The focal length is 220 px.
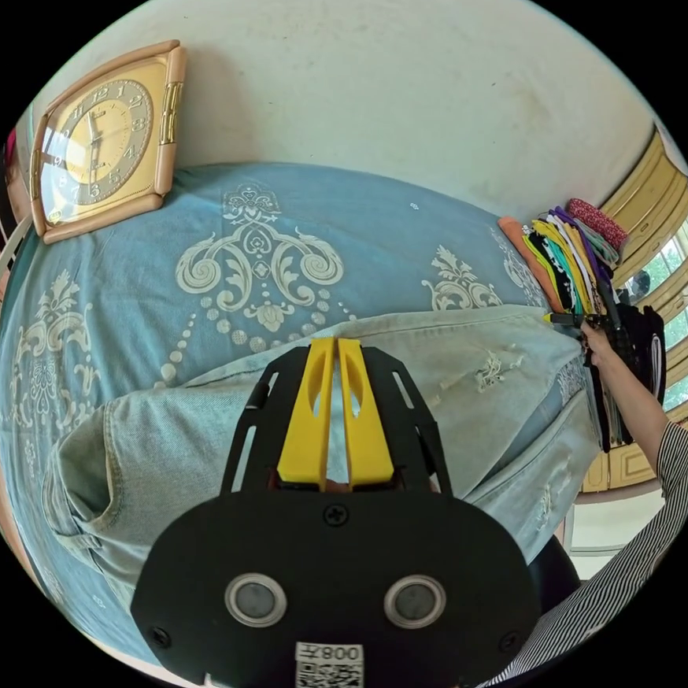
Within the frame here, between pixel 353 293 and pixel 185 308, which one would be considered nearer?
pixel 185 308

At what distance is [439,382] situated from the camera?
0.244 metres

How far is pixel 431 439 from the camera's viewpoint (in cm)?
7.2

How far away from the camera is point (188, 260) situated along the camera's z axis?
0.686 ft

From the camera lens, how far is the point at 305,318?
0.226 m

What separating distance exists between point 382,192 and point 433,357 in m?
0.337

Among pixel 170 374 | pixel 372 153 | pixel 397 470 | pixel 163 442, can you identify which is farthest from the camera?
pixel 372 153

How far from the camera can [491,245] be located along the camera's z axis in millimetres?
455

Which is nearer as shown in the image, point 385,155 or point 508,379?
point 508,379

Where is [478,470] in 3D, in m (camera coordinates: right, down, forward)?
(0.154, 0.142, 0.199)

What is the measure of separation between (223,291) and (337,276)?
0.132 metres

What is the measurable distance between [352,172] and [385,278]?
11.36 inches

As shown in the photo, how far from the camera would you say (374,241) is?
0.305 metres

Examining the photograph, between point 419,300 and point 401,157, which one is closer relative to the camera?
point 419,300

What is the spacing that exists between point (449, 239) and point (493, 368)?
260 millimetres

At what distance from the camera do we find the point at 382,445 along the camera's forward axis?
0.069 m

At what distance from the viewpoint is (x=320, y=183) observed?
33.1 cm

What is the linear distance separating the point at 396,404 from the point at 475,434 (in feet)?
0.675

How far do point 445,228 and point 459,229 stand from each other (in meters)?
0.056

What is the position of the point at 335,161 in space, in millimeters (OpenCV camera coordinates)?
(-14, -378, 368)

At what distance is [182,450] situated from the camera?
0.137 meters

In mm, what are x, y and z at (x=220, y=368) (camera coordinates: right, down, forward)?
(-110, 21, 177)

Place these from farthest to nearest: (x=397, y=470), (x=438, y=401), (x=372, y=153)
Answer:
(x=372, y=153) → (x=438, y=401) → (x=397, y=470)
